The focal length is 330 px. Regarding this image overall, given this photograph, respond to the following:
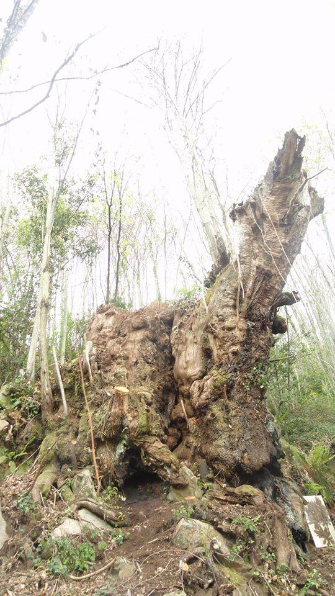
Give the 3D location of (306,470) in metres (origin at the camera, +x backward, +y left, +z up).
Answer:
(-5.41, -2.26, -2.79)

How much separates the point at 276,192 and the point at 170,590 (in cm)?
458

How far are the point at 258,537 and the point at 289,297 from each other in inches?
113

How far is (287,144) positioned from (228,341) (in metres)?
2.71

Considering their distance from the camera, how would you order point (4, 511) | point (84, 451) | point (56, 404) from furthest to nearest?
point (56, 404) > point (84, 451) > point (4, 511)

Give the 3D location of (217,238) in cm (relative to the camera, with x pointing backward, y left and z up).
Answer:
(-562, -84, 101)

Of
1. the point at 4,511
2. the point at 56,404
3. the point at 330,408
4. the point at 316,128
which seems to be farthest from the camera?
the point at 316,128

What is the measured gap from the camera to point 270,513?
3.29 metres

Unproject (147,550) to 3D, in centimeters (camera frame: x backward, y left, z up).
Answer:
(-297, 17, -225)

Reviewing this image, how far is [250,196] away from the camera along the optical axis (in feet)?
16.0

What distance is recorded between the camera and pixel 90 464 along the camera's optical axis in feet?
13.4

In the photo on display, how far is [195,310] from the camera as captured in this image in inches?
196

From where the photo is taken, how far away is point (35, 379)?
5.89m

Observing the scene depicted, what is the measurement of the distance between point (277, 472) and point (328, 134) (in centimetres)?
1085

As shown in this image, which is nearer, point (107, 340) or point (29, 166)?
point (107, 340)

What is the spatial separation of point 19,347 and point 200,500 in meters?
5.42

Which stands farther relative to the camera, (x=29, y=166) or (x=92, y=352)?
(x=29, y=166)

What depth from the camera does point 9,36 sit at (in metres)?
2.67

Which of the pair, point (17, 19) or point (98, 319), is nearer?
point (17, 19)

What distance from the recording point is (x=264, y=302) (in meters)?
4.49

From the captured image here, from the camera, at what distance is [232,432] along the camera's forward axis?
149 inches

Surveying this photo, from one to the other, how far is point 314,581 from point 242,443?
1.26 m

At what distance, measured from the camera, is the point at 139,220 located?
45.4 ft
